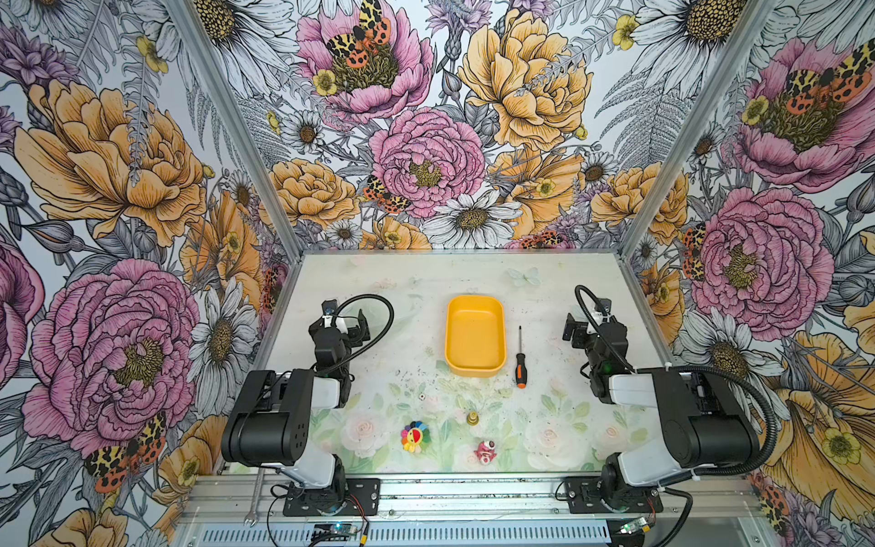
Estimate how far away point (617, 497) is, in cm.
69.2
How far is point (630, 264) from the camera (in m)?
1.266
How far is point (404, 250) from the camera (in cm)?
128.7
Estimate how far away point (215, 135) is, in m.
0.847
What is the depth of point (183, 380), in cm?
74.0
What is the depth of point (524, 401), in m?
0.898
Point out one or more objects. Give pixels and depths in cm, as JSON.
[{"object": "rainbow flower toy", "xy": [415, 436], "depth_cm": 82.3}, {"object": "pink figurine toy", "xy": [486, 453], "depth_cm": 77.4}]
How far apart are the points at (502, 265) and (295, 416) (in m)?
0.888
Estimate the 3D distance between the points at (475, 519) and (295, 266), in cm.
98.3
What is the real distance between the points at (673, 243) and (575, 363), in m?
0.471
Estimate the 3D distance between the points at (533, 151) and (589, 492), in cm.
87.0
